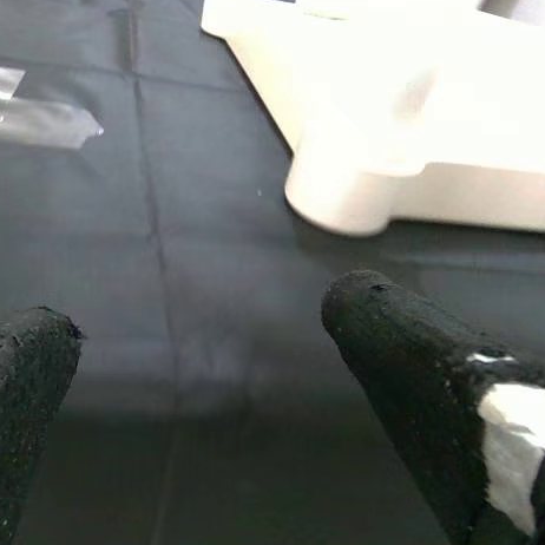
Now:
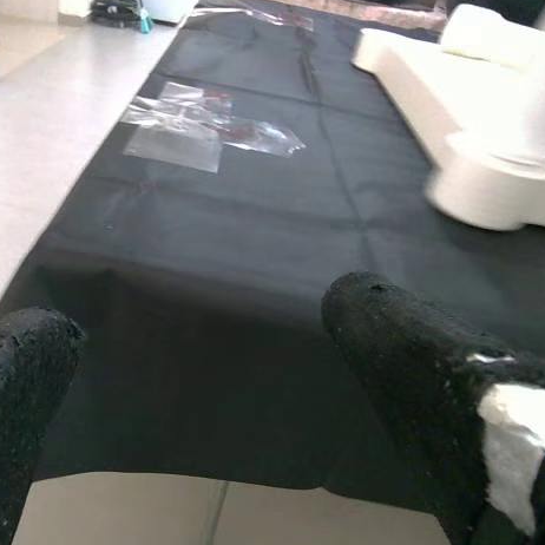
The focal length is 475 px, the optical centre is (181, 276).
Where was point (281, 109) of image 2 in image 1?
[84, 84]
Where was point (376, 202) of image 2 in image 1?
[182, 199]
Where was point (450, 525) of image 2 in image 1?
on the gripper
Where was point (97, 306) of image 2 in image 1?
out of view
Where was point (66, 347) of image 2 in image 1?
on the gripper
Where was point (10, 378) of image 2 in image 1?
on the gripper
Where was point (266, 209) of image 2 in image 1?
[21, 232]
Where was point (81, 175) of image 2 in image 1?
out of view
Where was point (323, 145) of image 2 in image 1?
[129, 128]
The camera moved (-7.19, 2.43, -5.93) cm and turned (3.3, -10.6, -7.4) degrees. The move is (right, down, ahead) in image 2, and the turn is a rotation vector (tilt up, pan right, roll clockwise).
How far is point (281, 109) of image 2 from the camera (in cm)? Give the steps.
In image 1: (84, 84)
Lens distortion: small
Corrected for the turn = (84, 84) rotated by (-3.3, 10.6, 7.4) degrees = (197, 113)
Shift in x = 197 - 281 = -84 px
Pixels from centre = 197 - 181 = 16 px
Depth = (focal length · move right - pixels from centre · move ahead) / shift = (475 · (-7.19) - 16 · (-5.93)) / (-84) = (-3415.25 - (-94.88)) / (-84) = -3320.37 / (-84) = 39.5 cm
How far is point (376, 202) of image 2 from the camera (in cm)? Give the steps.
In image 1: (182, 199)
Lens distortion: small
Corrected for the turn = (182, 199) rotated by (-3.3, 10.6, 7.4) degrees = (279, 232)
Shift in x = 279 - 376 = -97 px
Pixels from centre = 279 - 181 = 98 px
Depth = (focal length · move right - pixels from centre · move ahead) / shift = (475 · (-7.19) - 98 · (-5.93)) / (-97) = (-3415.25 - (-581.14)) / (-97) = -2834.11 / (-97) = 29.2 cm
